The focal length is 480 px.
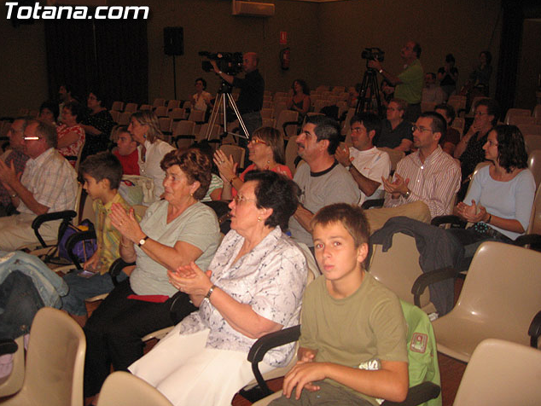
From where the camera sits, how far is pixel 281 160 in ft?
12.0

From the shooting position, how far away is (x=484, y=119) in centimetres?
456

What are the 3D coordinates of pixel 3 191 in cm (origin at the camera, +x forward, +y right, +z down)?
(400, -222, -10)

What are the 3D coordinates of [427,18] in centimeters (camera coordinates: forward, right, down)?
(1273, 414, -489)

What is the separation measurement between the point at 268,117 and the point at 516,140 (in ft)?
20.5

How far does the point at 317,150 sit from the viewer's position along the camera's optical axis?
10.1 ft

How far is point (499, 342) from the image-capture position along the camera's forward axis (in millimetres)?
1448

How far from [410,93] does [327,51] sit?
1050cm

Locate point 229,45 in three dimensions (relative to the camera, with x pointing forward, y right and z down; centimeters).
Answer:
(1461, -126, -479)

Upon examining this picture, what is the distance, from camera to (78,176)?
4.20 meters

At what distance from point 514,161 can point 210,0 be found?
1259 centimetres

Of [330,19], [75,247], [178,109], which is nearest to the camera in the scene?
[75,247]

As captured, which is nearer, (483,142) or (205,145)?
(205,145)

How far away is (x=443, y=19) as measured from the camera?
12.3m

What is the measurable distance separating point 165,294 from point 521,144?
7.95 feet

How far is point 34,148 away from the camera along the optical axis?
3531 mm

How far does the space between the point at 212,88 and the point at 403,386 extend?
1405 cm

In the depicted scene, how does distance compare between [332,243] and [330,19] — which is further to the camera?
[330,19]

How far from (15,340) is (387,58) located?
1371cm

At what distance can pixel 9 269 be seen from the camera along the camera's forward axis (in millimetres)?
2088

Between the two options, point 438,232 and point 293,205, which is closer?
point 293,205

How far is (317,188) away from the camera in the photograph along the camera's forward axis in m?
3.05

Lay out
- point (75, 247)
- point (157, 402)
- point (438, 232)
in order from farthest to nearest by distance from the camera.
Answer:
point (75, 247)
point (438, 232)
point (157, 402)
